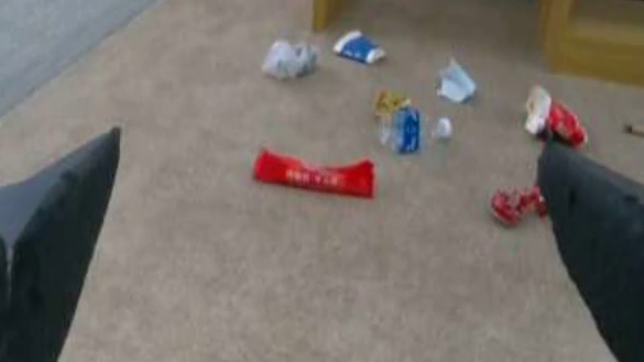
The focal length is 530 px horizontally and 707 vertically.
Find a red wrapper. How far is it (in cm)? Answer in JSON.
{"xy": [275, 168], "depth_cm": 103.0}
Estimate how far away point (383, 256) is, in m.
0.896
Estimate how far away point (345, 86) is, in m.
1.359
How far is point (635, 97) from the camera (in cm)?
137.3
